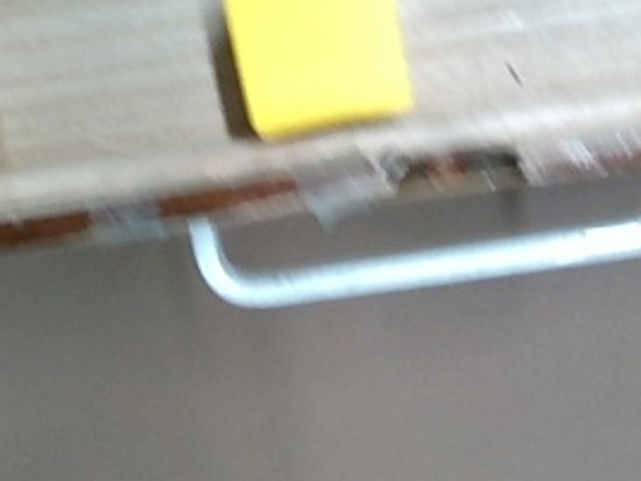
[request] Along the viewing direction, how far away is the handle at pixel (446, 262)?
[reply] ~34.7 cm
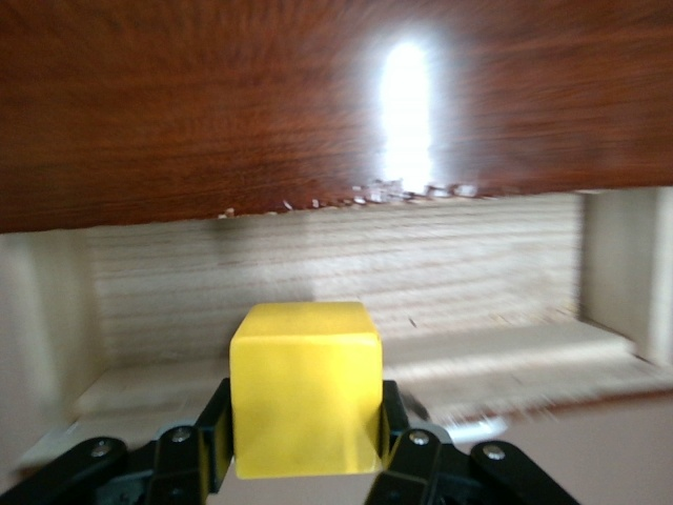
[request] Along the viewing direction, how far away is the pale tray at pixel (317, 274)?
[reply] ~24.3 cm
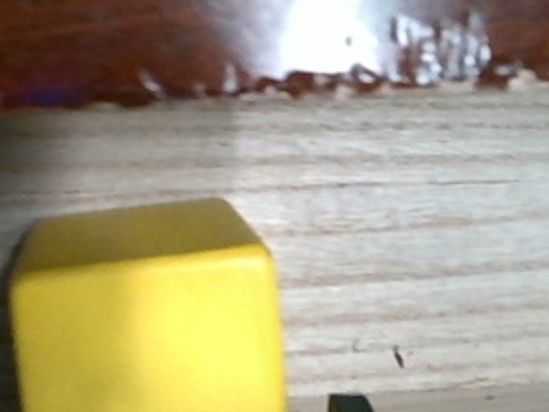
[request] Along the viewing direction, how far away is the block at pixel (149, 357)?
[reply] ~14.7 cm
